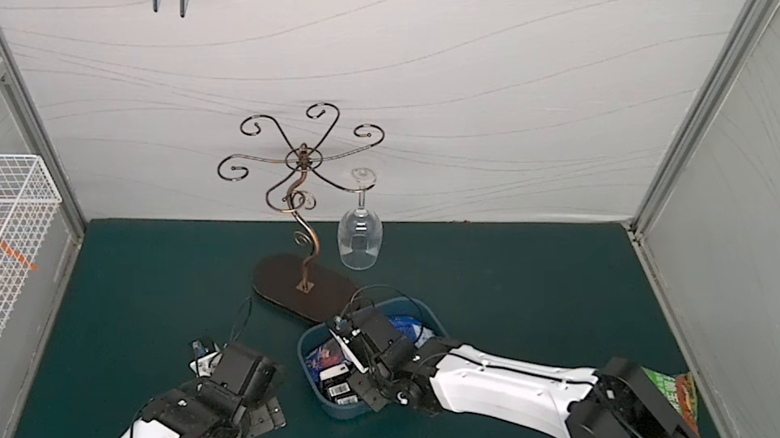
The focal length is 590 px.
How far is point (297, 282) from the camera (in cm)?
110.8
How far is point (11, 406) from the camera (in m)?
1.03
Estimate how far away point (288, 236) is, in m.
1.02
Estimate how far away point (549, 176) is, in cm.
118.7
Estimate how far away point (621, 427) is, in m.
0.51
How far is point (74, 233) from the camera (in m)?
1.24
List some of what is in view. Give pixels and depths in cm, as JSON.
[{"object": "metal scroll cup stand", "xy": [307, 285], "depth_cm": 111.1}]
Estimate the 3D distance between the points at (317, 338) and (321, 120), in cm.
35.1
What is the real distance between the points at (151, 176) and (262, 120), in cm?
34.2
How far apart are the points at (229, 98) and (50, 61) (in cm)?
29.3
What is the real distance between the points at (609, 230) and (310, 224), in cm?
67.0
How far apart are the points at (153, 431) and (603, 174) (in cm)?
99.1
